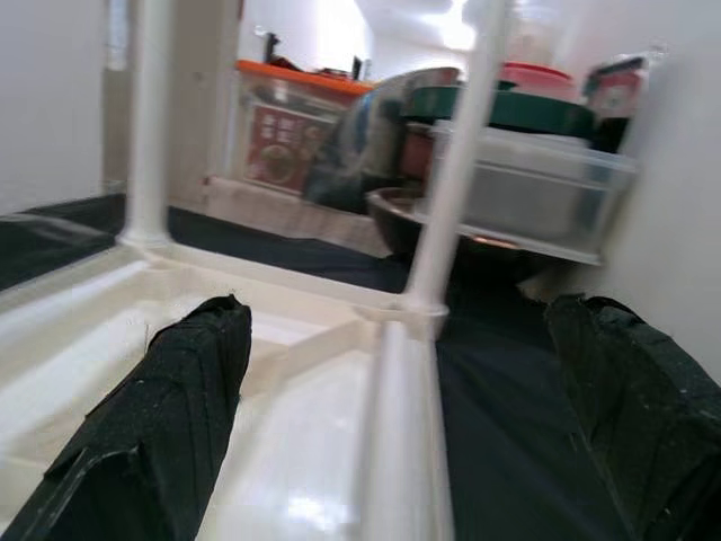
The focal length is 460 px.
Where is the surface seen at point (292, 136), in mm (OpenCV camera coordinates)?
(-157, -299, 1046)

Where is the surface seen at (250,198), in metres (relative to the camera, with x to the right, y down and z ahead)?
(-0.259, -0.161, 1.074)

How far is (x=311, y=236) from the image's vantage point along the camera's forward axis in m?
1.077

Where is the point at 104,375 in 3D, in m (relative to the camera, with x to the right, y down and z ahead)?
(-0.171, 0.072, 0.302)

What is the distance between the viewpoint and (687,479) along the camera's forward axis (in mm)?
62

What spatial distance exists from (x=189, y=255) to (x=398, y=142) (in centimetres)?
67.2

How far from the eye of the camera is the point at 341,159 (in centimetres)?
102.4

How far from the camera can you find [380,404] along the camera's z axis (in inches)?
12.80

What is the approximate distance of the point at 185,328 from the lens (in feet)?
0.278

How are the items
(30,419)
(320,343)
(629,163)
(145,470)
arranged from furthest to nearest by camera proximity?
1. (629,163)
2. (320,343)
3. (30,419)
4. (145,470)

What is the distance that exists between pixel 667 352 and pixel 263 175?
107.7cm

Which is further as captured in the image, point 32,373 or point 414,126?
point 414,126

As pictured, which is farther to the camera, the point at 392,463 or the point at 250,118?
the point at 250,118

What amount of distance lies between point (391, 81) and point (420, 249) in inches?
25.34

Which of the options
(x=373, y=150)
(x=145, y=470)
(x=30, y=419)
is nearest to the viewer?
(x=145, y=470)

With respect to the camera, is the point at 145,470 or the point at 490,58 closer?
the point at 145,470

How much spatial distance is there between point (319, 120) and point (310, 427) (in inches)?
33.39

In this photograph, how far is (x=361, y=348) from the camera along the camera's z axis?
1.309 feet

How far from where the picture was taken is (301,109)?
1025mm

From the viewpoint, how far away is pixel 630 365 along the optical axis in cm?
7.6

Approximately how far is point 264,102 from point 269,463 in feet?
3.068

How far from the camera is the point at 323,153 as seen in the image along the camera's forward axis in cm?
101.8
